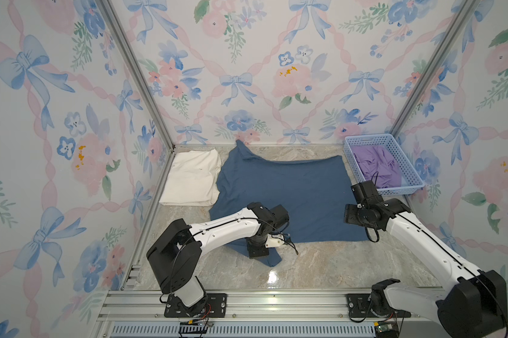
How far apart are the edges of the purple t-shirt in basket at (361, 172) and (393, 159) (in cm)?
20.7
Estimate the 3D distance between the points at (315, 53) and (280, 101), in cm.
24.9
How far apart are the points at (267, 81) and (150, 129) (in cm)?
59.7
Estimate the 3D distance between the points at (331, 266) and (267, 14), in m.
0.944
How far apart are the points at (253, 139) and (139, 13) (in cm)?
70.3
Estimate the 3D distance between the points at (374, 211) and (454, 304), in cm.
23.1
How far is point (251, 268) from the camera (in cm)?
83.6
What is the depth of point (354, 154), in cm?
107.6
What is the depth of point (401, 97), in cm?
103.7
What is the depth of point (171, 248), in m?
0.486
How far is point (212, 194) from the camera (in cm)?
102.7
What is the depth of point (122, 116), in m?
0.874
